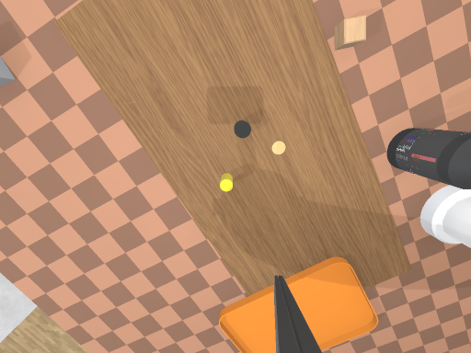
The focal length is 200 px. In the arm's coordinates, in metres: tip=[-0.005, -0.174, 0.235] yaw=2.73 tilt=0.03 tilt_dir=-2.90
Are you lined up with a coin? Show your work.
Coin: at (278, 147)
Going straight down, the gripper lands at: (250, 184)
Offset right in the image ≈ 0.037 m
Offset up in the image ≈ 0.051 m
Image right, in the arm's axes = (cos(yaw), sin(yaw)) = (cos(2.73), sin(2.73)) = (-0.916, 0.400)
Image up, in the arm's axes = (-sin(yaw), cos(yaw)) = (-0.400, -0.916)
Move = offset right · image right + offset up · image up = 0.037 · (-0.916, 0.400) + 0.051 · (-0.400, -0.916) = (-0.054, -0.032) m
Goal = tip + move = (-0.005, -0.174) + (-0.054, -0.032) = (-0.059, -0.206) m
Distance to move = √((-0.054)² + (-0.032)²) = 0.063 m
Lined up (within 0.02 m)? 0.063 ≥ 0.02, so no
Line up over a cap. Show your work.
Cap: at (226, 182)
Going straight down, the gripper lands at: (250, 184)
Offset right in the image ≈ -0.033 m
Offset up in the image ≈ 0.013 m
Image right, in the arm's axes = (cos(yaw), sin(yaw)) = (cos(2.73), sin(2.73)) = (-0.916, 0.400)
Image up, in the arm's axes = (-sin(yaw), cos(yaw)) = (-0.400, -0.916)
Move = offset right · image right + offset up · image up = -0.033 · (-0.916, 0.400) + 0.013 · (-0.400, -0.916) = (0.025, -0.025) m
Goal = tip + move = (-0.005, -0.174) + (0.025, -0.025) = (0.020, -0.199) m
Distance to move = √(0.025² + (-0.025)²) = 0.035 m
Already lined up (within 0.02 m)? 0.035 ≥ 0.02, so no
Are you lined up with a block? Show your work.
Block: at (350, 32)
Going straight down, the gripper lands at: (250, 184)
Offset right in the image ≈ 0.103 m
Offset up in the image ≈ 0.175 m
Image right, in the arm's axes = (cos(yaw), sin(yaw)) = (cos(2.73), sin(2.73)) = (-0.916, 0.400)
Image up, in the arm's axes = (-sin(yaw), cos(yaw)) = (-0.400, -0.916)
Move = offset right · image right + offset up · image up = 0.103 · (-0.916, 0.400) + 0.175 · (-0.400, -0.916) = (-0.164, -0.119) m
Goal = tip + move = (-0.005, -0.174) + (-0.164, -0.119) = (-0.169, -0.293) m
Distance to move = √((-0.164)² + (-0.119)²) = 0.203 m
Lined up (within 0.02 m)? 0.203 ≥ 0.02, so no
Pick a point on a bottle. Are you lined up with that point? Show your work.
Bottle: at (433, 154)
Going straight down, the gripper lands at: (250, 184)
Offset right in the image ≈ 0.188 m
Offset up in the image ≈ 0.050 m
Image right, in the arm's axes = (cos(yaw), sin(yaw)) = (cos(2.73), sin(2.73)) = (-0.916, 0.400)
Image up, in the arm's axes = (-sin(yaw), cos(yaw)) = (-0.400, -0.916)
Move = offset right · image right + offset up · image up = 0.188 · (-0.916, 0.400) + 0.050 · (-0.400, -0.916) = (-0.192, 0.029) m
Goal = tip + move = (-0.005, -0.174) + (-0.192, 0.029) = (-0.197, -0.145) m
Distance to move = √((-0.192)² + 0.029²) = 0.194 m
Lined up (within 0.02 m)? 0.194 ≥ 0.02, so no
